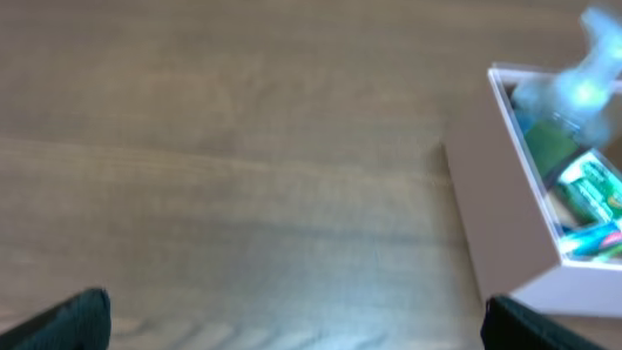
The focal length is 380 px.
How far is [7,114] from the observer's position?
38.0cm

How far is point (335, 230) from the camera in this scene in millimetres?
350

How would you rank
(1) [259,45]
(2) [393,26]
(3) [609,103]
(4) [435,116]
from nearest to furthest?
(3) [609,103]
(4) [435,116]
(1) [259,45]
(2) [393,26]

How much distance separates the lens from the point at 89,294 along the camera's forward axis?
86mm

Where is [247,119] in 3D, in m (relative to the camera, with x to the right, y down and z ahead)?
(-0.070, -0.061, 0.415)

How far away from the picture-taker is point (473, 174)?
1.170 ft

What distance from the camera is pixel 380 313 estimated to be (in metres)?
0.31

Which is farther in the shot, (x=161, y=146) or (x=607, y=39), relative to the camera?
(x=161, y=146)

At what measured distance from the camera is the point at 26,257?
30.1cm

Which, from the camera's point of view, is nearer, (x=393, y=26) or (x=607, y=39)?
(x=607, y=39)

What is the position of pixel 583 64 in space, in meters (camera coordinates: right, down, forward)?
(0.212, -0.086, 0.300)

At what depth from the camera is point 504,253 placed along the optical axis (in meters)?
0.30

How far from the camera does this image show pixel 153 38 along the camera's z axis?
47.6 centimetres

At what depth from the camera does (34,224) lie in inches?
12.50

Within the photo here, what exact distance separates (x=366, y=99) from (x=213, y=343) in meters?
0.31

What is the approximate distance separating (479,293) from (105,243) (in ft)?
1.06

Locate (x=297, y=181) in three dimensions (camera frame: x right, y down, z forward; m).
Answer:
(-0.014, 0.006, 0.376)

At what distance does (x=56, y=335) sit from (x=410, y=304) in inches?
11.40

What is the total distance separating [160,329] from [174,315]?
0.01 m

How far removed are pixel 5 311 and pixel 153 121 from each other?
20.9 centimetres

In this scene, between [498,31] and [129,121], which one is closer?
[129,121]

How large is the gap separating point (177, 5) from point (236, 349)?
45.6 centimetres

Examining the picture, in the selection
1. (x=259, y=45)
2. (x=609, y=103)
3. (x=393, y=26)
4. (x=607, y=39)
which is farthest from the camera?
(x=393, y=26)
